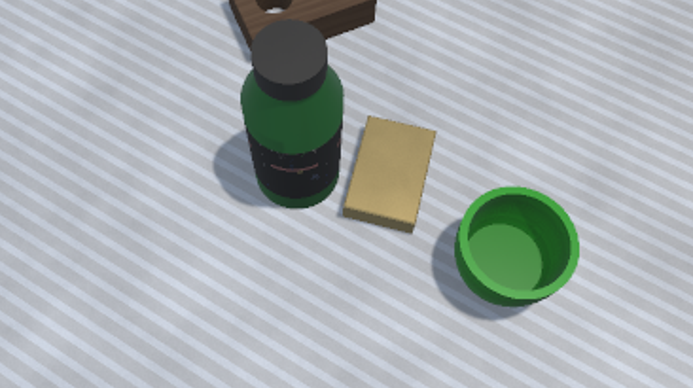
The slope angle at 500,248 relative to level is 0°.
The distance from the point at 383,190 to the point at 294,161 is 6.1 centimeters.
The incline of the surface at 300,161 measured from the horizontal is 90°.
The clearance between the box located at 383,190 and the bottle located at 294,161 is 0.7 centimeters.
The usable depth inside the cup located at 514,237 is 3.0 centimeters.
